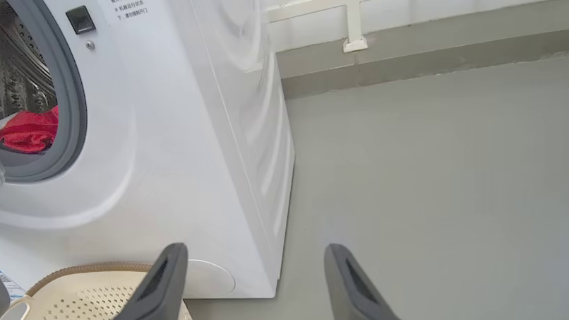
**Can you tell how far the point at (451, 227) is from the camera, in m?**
0.656 m.

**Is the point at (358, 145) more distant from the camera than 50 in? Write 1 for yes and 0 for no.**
0

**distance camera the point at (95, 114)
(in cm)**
40.3 cm.

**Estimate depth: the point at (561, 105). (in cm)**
90.6 cm.

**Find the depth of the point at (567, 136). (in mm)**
805 mm.

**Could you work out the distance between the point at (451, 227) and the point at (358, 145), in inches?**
13.8 in.

